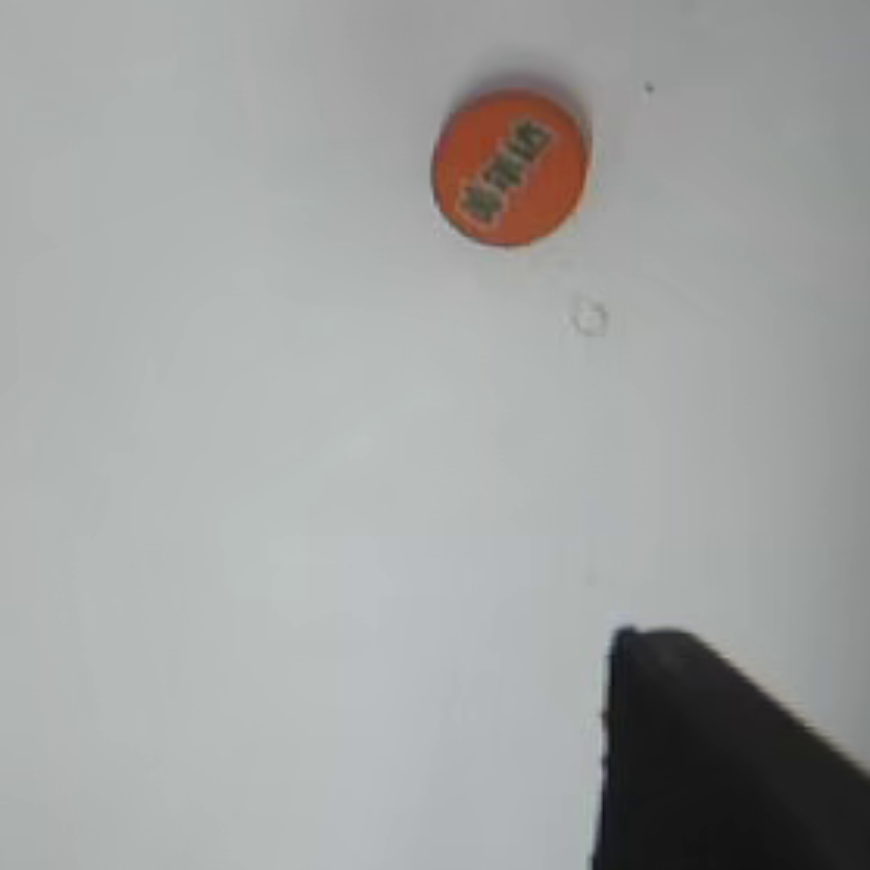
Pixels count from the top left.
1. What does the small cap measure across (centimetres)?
Probably around 2.7 cm.
